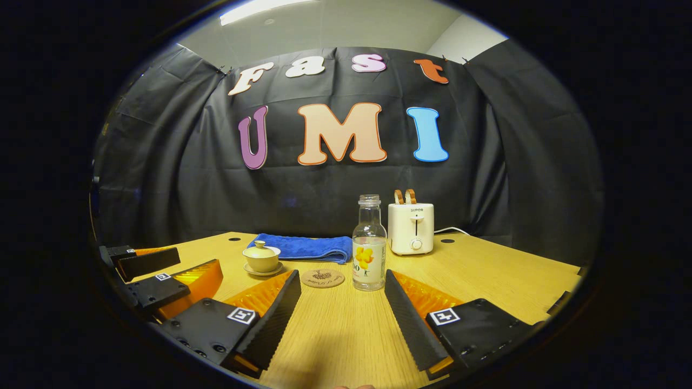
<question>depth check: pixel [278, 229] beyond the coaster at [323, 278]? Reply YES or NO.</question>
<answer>YES</answer>
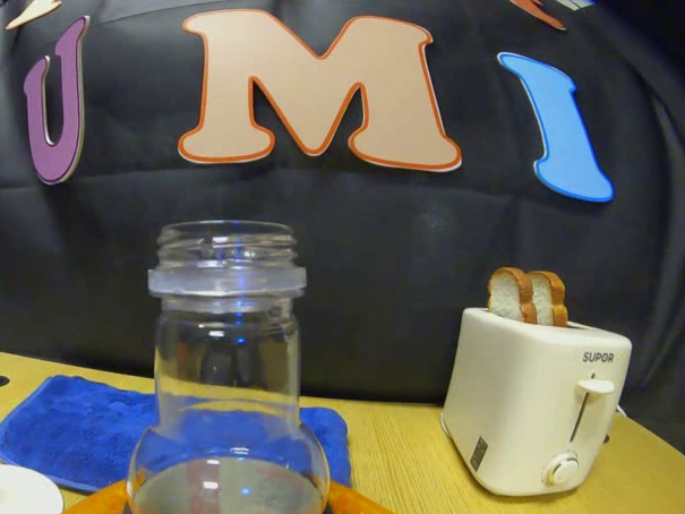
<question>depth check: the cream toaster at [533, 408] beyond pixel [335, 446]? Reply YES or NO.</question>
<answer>NO</answer>
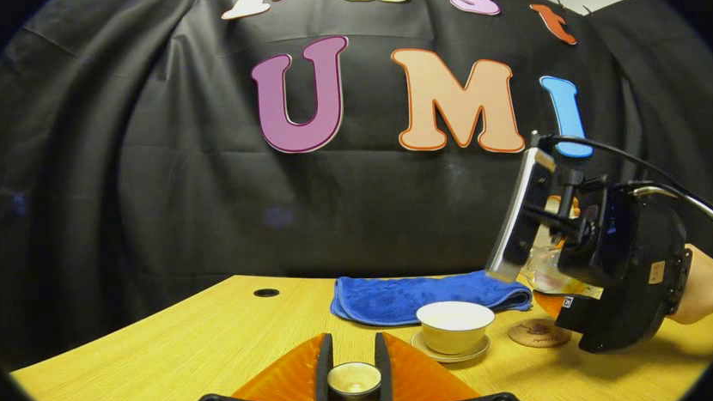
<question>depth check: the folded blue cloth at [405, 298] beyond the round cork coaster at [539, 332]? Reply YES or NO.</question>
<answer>YES</answer>
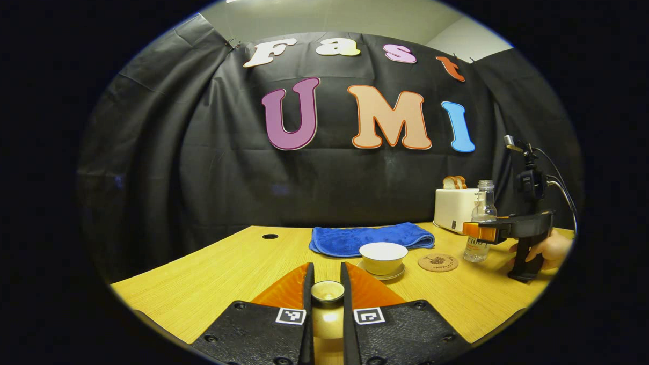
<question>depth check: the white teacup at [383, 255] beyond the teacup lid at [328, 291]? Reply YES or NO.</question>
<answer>YES</answer>
